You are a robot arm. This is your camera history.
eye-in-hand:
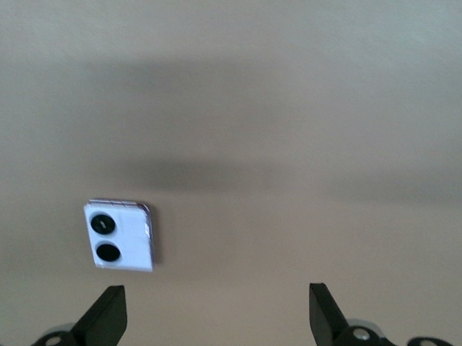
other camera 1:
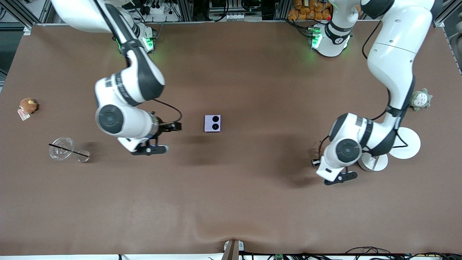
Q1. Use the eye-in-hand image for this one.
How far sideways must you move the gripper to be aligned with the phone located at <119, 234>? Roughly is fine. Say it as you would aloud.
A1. Left: twelve centimetres

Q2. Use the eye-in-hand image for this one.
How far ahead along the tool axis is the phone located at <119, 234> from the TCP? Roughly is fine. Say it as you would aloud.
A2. Nineteen centimetres

